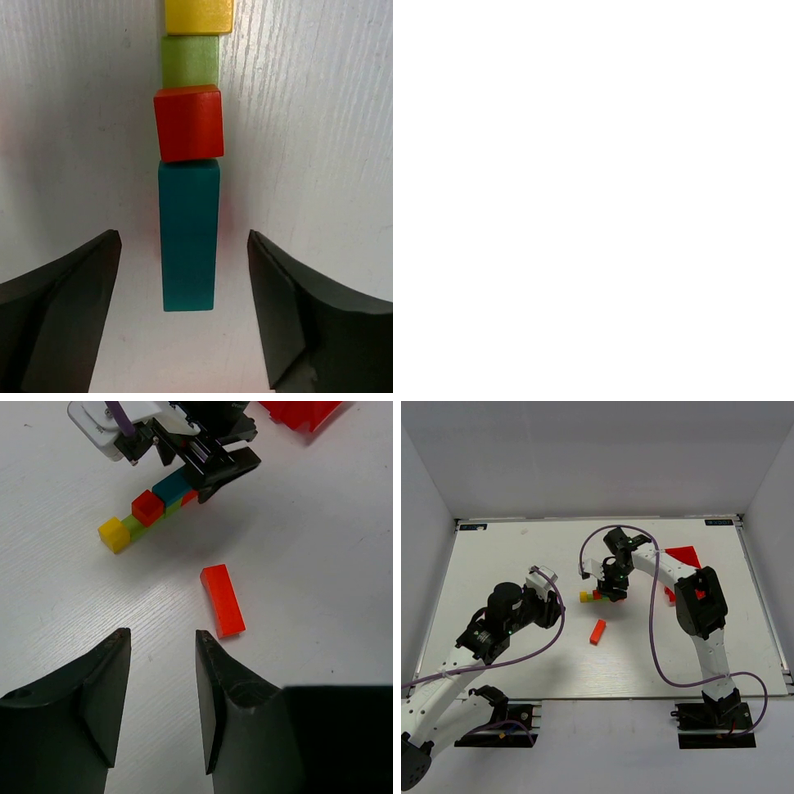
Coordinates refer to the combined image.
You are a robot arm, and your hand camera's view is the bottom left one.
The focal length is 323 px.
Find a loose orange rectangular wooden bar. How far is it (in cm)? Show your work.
Location: (222, 599)
Edges: (211, 566), (232, 636)
Apparent size = sqrt((232 - 211)**2 + (636 - 566)**2) = 73 px
Real size ~ 7.8 cm
Distance from the camera = focal length * real size / apparent size = 323 * 7.8 / 73 = 34.5 cm
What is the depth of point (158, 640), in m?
0.344
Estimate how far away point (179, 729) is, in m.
0.323
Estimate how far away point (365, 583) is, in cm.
38.6
